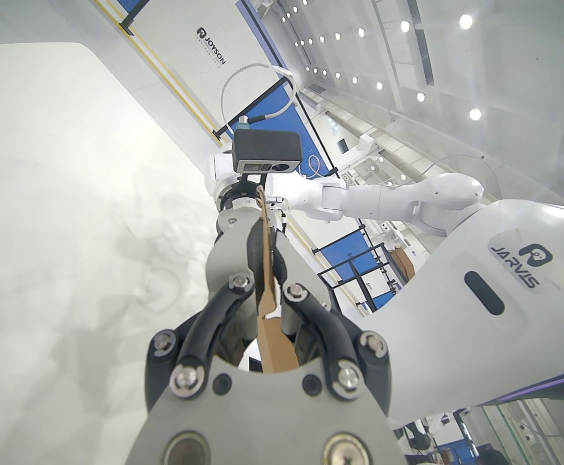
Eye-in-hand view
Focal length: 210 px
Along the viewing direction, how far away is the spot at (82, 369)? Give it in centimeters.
18.5 cm
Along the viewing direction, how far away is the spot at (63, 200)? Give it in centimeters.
24.3 cm
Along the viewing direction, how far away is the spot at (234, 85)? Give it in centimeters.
252.4 cm
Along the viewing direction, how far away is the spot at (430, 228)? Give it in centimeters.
46.8 cm
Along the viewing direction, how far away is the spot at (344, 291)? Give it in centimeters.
407.4 cm
